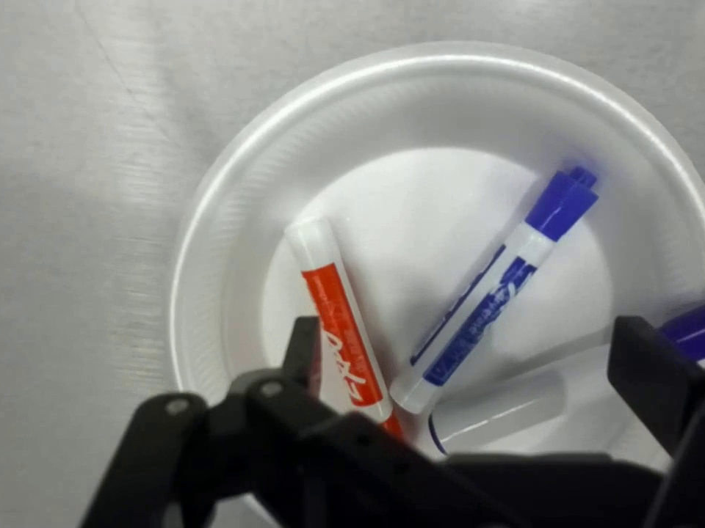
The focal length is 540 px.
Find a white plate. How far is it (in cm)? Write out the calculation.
Position in the image: (410, 147)
Opposite edges: (381, 53), (470, 383)
Span in pixels = sqrt((470 - 381)^2 + (383 - 53)^2) = 342 px
Real span: about 14.5 cm
Depth = focal length * real span / span in pixels = 540 * 14.5 / 342 = 22.9 cm
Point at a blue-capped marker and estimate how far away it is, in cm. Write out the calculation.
Position in the image: (567, 199)
Opposite edges: (400, 405), (588, 171)
Span in pixels = sqrt((588 - 400)^2 + (405 - 171)^2) = 300 px
Real span: about 12.0 cm
Depth = focal length * real span / span in pixels = 540 * 12.0 / 300 = 21.6 cm
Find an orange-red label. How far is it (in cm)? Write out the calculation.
Position in the image: (325, 287)
Opposite edges: (318, 268), (368, 404)
Span in pixels = sqrt((368 - 318)^2 + (404 - 268)^2) = 145 px
Real span: about 6.2 cm
Depth = focal length * real span / span in pixels = 540 * 6.2 / 145 = 23.1 cm
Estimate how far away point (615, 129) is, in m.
0.195
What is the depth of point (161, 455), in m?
0.094
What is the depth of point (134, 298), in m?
0.240
